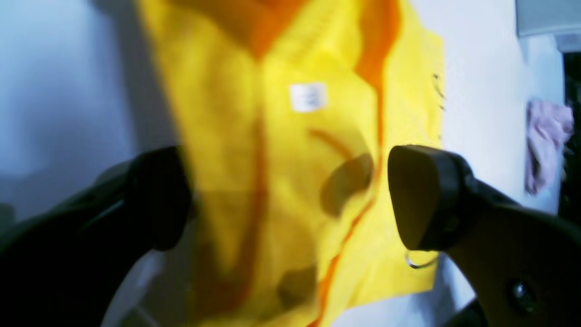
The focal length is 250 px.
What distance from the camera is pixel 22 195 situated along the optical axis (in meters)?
0.080

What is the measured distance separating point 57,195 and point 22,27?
0.055m

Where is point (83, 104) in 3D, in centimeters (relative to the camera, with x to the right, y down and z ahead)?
(-7.5, -2.2, 8.7)

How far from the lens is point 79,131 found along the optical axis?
8.7 cm

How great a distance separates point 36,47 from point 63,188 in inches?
1.86

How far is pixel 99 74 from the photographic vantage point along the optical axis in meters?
0.088

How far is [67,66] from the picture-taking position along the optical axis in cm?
8.3

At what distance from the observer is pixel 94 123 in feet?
0.291

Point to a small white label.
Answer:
(307,97)

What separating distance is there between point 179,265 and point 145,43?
0.290ft

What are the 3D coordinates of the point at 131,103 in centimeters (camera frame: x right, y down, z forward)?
(-6.3, -2.4, 9.4)

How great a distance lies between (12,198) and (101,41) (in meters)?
0.060

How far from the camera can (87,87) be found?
0.087 meters

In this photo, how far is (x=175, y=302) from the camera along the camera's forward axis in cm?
10.2

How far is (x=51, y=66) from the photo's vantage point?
8.1 cm
